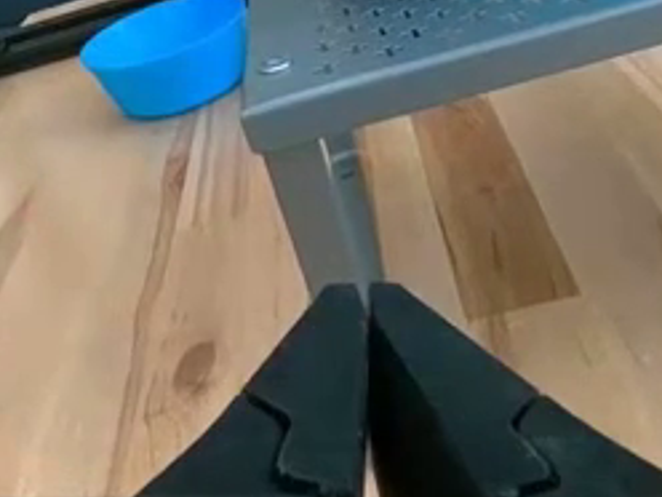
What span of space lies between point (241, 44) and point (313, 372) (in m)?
0.520

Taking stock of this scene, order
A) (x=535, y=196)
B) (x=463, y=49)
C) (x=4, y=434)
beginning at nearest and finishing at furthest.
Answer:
(x=463, y=49) < (x=4, y=434) < (x=535, y=196)

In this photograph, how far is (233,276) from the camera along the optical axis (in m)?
0.404

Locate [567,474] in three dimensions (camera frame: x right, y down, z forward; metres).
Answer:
(0.016, 0.016, 0.063)

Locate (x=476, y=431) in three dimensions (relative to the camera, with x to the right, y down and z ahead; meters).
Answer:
(0.011, 0.014, 0.069)

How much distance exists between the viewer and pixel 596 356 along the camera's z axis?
30.7cm

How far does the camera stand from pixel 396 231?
0.401 meters

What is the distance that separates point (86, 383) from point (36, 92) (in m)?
0.406

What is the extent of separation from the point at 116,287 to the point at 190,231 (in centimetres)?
5.0

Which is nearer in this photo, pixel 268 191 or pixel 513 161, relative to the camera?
pixel 513 161

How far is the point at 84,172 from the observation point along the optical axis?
54.5 cm

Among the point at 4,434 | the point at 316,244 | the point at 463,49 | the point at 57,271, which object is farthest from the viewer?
the point at 57,271

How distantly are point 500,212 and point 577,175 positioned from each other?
1.63 inches

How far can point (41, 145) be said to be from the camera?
1.958 feet

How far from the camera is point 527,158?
420 millimetres

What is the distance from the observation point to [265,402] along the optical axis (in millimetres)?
73

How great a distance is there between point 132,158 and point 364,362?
0.480 metres

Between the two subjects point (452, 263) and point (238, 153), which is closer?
point (452, 263)

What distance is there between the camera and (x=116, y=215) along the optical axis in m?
0.485

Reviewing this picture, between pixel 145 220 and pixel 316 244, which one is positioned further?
pixel 145 220

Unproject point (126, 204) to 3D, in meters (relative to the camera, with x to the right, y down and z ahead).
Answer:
(-0.117, -0.026, 0.491)

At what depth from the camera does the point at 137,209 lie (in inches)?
19.07

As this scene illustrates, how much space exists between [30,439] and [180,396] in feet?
0.207
